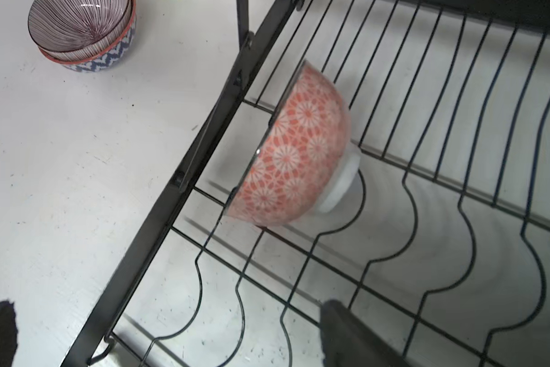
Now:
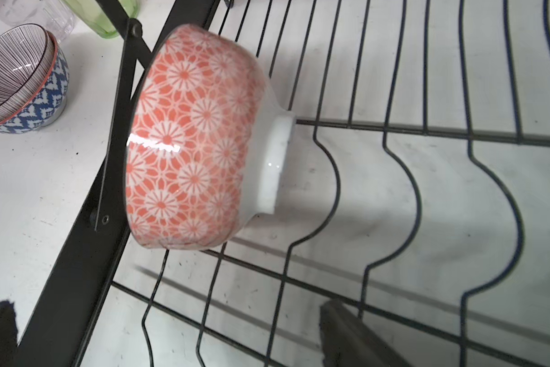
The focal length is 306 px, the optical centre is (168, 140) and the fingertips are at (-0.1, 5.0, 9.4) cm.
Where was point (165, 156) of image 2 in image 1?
[281, 168]
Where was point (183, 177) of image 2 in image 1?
[288, 185]
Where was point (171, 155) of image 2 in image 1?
[286, 169]
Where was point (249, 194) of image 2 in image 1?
[319, 202]
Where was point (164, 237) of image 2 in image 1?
[251, 216]
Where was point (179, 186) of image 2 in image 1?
[282, 190]
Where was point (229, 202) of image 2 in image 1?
[307, 206]
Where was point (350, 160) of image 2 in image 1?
[375, 182]
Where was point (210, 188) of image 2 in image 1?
[302, 196]
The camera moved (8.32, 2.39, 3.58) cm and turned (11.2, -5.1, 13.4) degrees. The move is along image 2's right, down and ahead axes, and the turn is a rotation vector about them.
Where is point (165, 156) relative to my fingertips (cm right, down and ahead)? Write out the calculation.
Same point in image 1: (281, 168)
Lens distortion: small
With the camera's turn undone = (281, 168) rotated by (-11.2, 5.1, -13.4) degrees = (328, 199)
Shift in x = 328 - 165 = 163 px
Pixels from centre = 328 - 168 = 160 px
Depth = (focal length × move right - pixels from centre × move ahead) / shift = (306 × 8.32 - 160 × 3.58) / 163 = (2545.92 - 572.8) / 163 = 1973.12 / 163 = 12.1 cm
Right of the camera = (x - centre x) × depth / focal length = (165 - 168) × 12.1 / 306 = -0.1 cm
Down from the camera = (y - centre y) × depth / focal length = (156 - 140) × 12.1 / 306 = 0.6 cm
From the fingertips = (right, down, depth) - fingertips = (-0.1, 0.6, 12.1) - (-0.1, 5.0, 9.4) = (0.0, -4.4, 2.7) cm
Between the fingers? no
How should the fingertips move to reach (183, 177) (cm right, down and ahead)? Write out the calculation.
Same point in image 1: (288, 185)
Lens distortion: small
With the camera's turn undone = (288, 185) rotated by (-11.2, 5.1, -13.4) degrees = (342, 216)
Shift in x = 342 - 183 = 159 px
Pixels from centre = 342 - 168 = 174 px
Depth = (focal length × move right - pixels from centre × move ahead) / shift = (306 × 8.32 - 174 × 3.58) / 159 = (2545.92 - 622.92) / 159 = 1923 / 159 = 12.1 cm
Right of the camera = (x - centre x) × depth / focal length = (183 - 168) × 12.1 / 306 = 0.6 cm
Down from the camera = (y - centre y) × depth / focal length = (177 - 140) × 12.1 / 306 = 1.5 cm
From the fingertips = (right, down, depth) - fingertips = (0.6, 1.5, 12.1) - (-0.1, 5.0, 9.4) = (0.7, -3.5, 2.7) cm
Between the fingers? no
